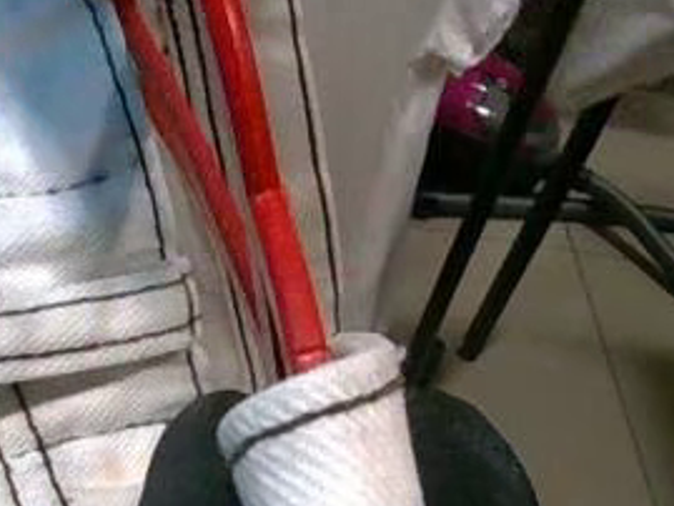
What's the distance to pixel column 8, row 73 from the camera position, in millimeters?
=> It's 168 millimeters away.
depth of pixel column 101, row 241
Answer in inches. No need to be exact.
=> About 6 inches from the camera.
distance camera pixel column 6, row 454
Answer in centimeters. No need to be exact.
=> Approximately 14 centimeters.
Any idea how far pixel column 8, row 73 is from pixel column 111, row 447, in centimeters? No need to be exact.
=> About 7 centimeters, straight-line.
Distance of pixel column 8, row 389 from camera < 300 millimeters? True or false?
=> true
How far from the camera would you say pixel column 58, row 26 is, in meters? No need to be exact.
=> Looks like 0.17 meters.
